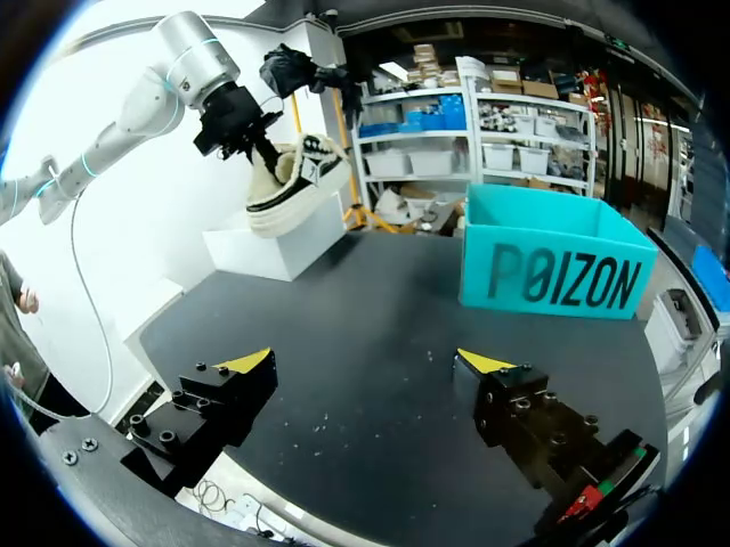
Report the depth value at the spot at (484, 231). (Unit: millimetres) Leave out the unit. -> 322
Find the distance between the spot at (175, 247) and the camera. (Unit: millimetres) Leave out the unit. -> 1218
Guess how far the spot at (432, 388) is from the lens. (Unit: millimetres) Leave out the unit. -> 283
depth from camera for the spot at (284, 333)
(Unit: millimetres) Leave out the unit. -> 418
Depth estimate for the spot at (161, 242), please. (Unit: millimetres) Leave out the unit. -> 1125
